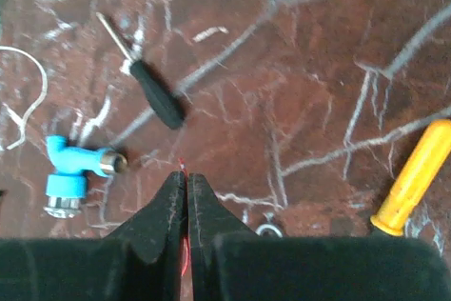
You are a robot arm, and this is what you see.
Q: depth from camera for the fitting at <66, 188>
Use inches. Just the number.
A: 14.6
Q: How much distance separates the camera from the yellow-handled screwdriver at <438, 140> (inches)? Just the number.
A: 8.2
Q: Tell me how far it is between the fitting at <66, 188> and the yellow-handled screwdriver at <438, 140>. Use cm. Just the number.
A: 31.3
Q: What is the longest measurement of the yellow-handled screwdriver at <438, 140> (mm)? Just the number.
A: 74
